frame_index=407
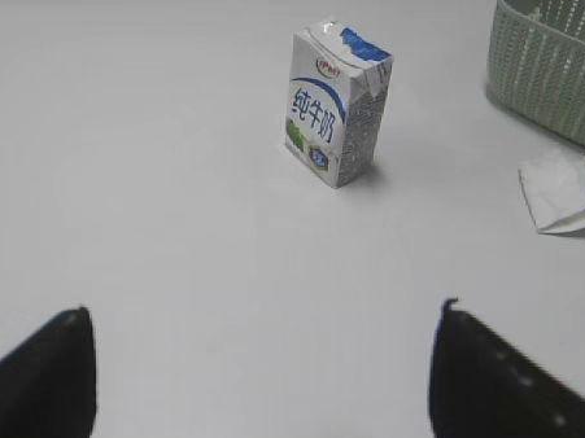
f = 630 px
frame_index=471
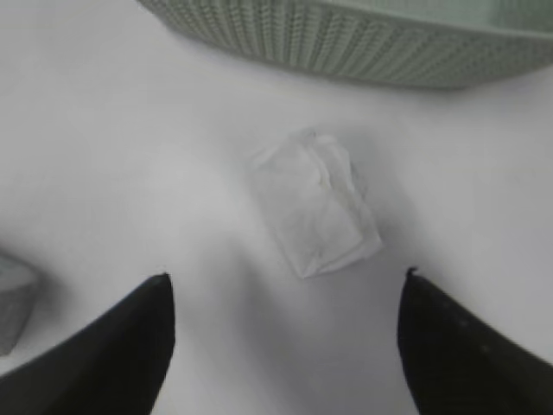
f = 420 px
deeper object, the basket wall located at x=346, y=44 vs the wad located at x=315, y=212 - The wad.
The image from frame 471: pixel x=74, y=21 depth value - 216 millimeters.
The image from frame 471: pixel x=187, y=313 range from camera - 207 millimeters.
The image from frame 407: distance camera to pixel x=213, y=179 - 487 millimeters.
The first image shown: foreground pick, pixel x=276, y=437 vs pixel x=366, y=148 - Pixel x=276, y=437.
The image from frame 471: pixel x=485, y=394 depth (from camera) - 74 millimeters.
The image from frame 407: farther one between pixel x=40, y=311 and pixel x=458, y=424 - Pixel x=40, y=311.
